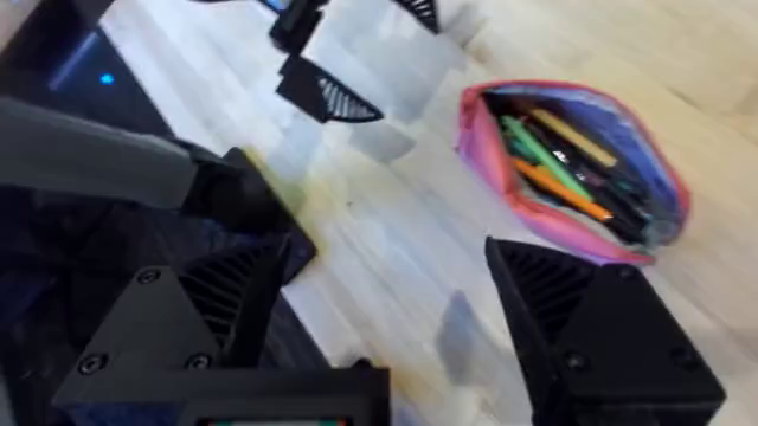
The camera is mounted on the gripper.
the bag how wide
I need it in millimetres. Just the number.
115

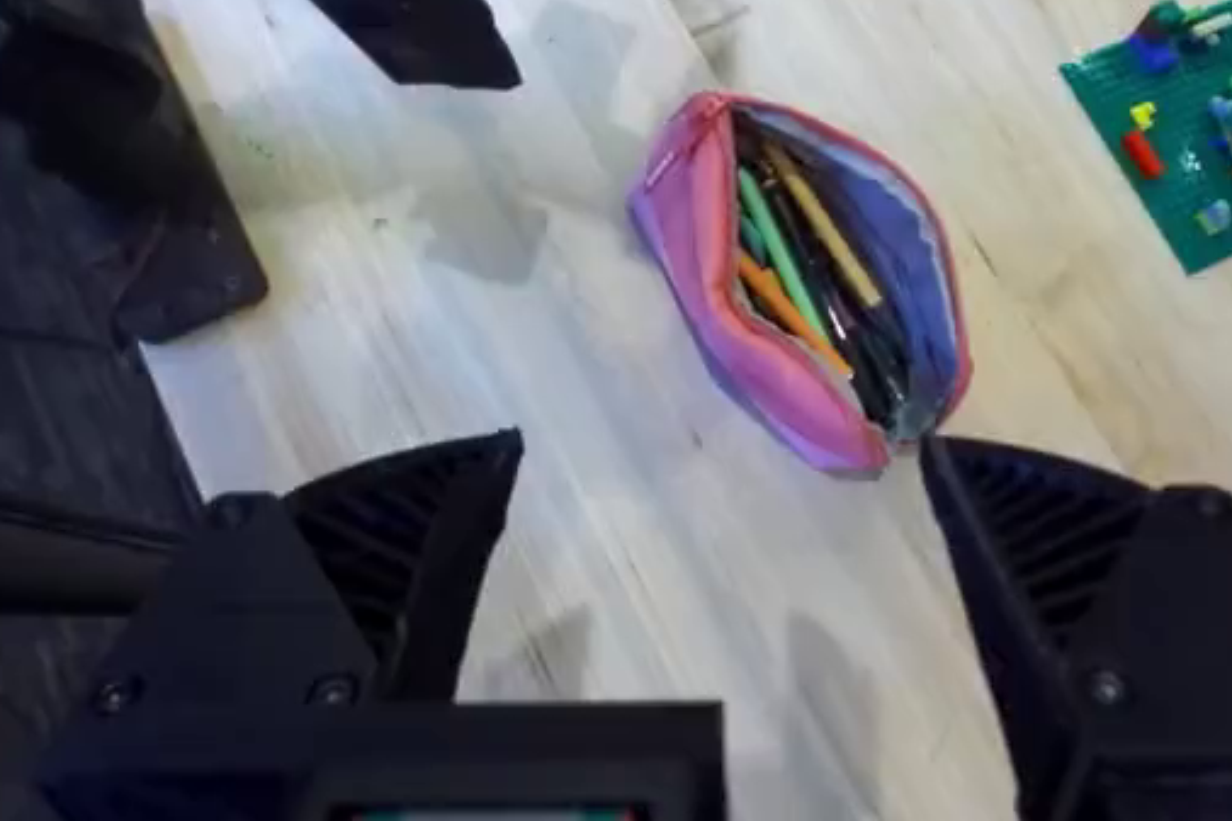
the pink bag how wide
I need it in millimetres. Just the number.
132

